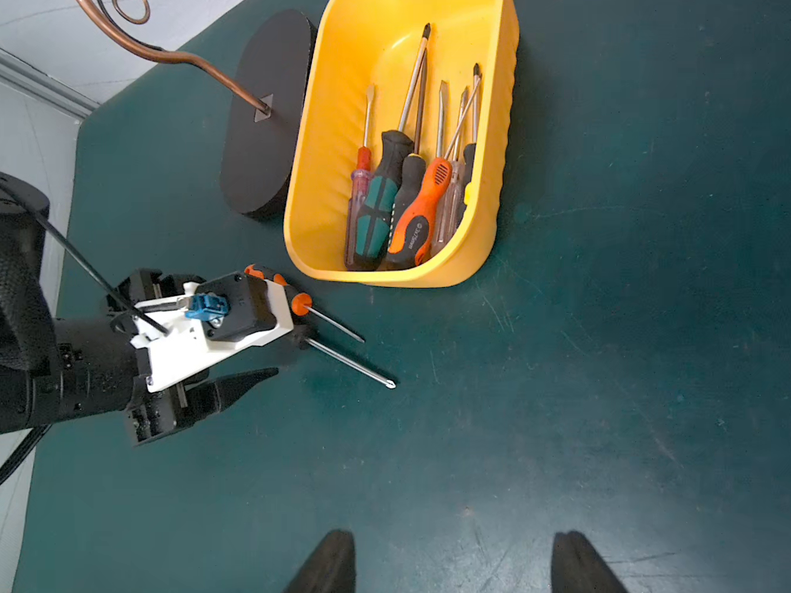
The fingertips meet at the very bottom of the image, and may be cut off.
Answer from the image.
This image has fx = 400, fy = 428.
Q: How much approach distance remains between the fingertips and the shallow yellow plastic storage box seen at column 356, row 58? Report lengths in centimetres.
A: 36.0 centimetres.
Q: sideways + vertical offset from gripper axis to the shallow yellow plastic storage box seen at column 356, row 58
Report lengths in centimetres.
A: It's 7.5 centimetres to the left and 13.6 centimetres up in the gripper's frame.
